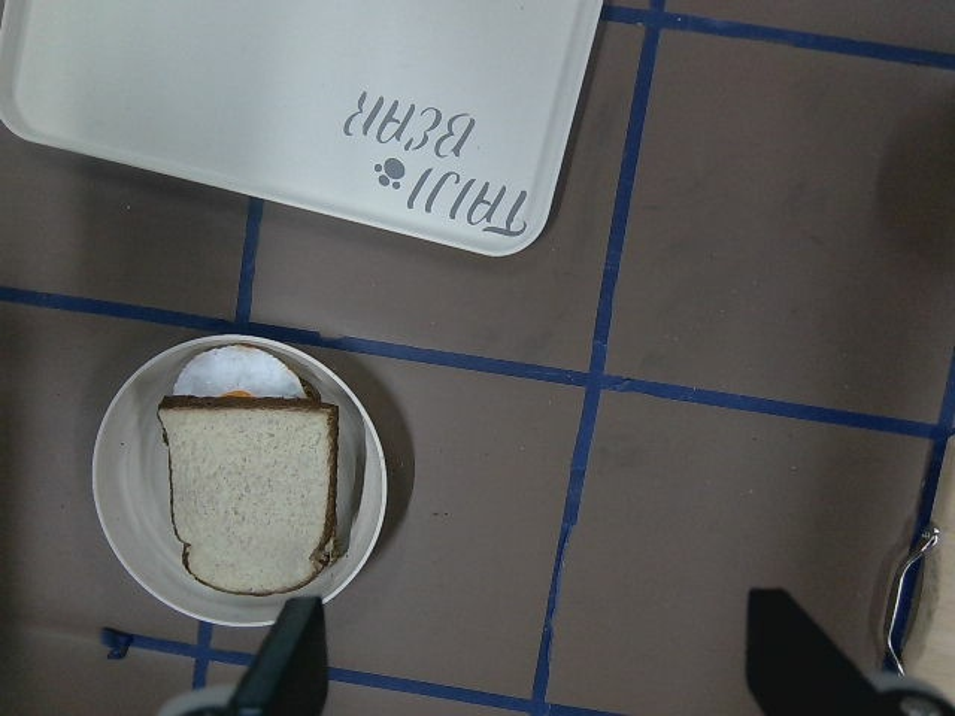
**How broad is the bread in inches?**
4.2 inches

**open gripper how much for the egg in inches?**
1.3 inches

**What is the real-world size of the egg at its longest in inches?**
2.9 inches

